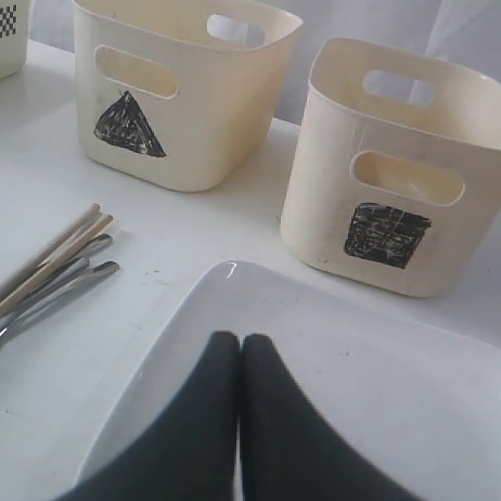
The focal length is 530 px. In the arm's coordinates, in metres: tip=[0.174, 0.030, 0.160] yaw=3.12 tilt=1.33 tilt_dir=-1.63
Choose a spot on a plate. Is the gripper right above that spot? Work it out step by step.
Plate: pixel (416, 401)
Spot straight below the gripper: below the picture
Error right in the picture ≈ 0.147 m
Error up in the picture ≈ 0.148 m
Picture right, in the arm's axes = (cos(yaw), sin(yaw)) = (cos(3.12), sin(3.12)) = (-1.000, 0.022)
Picture up, in the arm's axes = (-sin(yaw), cos(yaw)) = (-0.022, -1.000)
Move = error right * picture right + error up * picture up = 0.147 * (-1.000, 0.022) + 0.148 * (-0.022, -1.000) = (-0.150, -0.145) m
Target = tip + move = (0.174, 0.030) + (-0.150, -0.145) = (0.024, -0.115) m
Length of the move = sqrt((-0.150)^2 + (-0.145)^2) = 0.209 m
Lined up (within 0.02 m)? 0.209 >= 0.02, so no
